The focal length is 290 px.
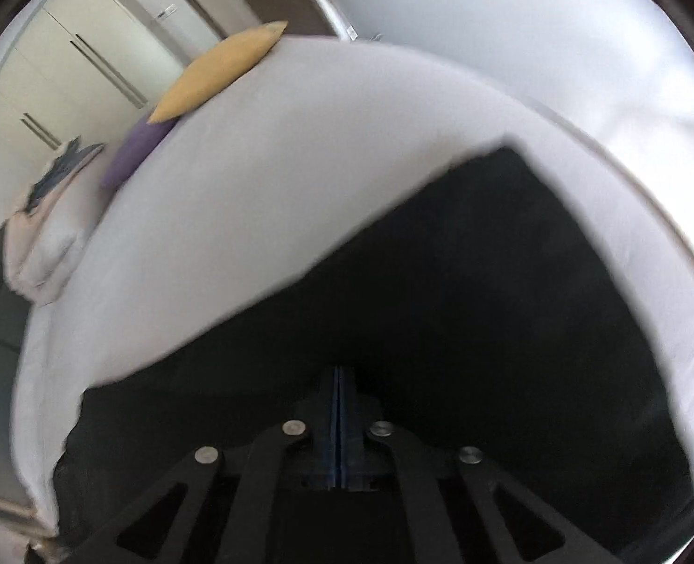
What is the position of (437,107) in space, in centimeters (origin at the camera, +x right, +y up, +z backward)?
(6.0, 11.5, -15.7)

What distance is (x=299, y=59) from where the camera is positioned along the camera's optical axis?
383 mm

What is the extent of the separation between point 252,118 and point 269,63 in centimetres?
34.1

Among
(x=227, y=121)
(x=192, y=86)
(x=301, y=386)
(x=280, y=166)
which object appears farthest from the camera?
(x=192, y=86)

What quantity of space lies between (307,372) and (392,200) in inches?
3.66

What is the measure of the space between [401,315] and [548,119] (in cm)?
14.2

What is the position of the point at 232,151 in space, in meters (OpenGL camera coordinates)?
(-0.128, 0.149, -0.284)

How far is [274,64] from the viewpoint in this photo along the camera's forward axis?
1.503ft

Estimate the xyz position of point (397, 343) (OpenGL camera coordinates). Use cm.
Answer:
(2.1, -2.5, -11.7)

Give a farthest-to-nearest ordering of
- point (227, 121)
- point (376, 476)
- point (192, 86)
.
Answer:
point (192, 86) → point (227, 121) → point (376, 476)

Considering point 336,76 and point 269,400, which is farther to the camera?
point 336,76

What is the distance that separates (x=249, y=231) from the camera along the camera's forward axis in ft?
0.607

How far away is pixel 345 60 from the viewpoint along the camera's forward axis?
0.896 feet

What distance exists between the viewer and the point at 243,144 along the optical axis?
0.909ft

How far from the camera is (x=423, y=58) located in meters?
0.200

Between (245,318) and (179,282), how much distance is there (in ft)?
0.322

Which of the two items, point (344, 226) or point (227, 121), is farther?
point (227, 121)

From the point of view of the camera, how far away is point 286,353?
0.444 ft

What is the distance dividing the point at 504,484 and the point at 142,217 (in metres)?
0.529

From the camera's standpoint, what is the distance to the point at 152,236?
11.90 inches

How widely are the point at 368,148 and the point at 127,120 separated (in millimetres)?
2767

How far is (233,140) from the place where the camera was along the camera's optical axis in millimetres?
304

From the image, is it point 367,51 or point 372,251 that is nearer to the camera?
point 372,251
